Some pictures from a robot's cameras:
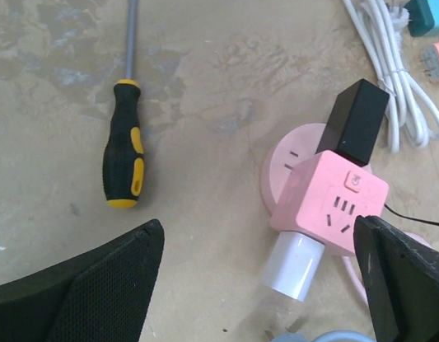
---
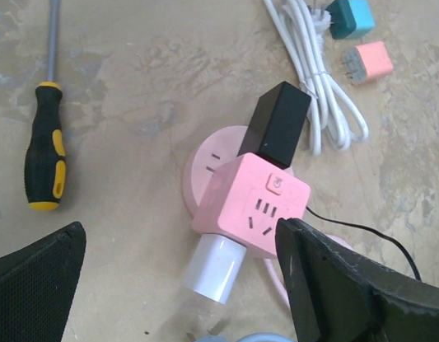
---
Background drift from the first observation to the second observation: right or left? left
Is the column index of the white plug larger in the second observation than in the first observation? no
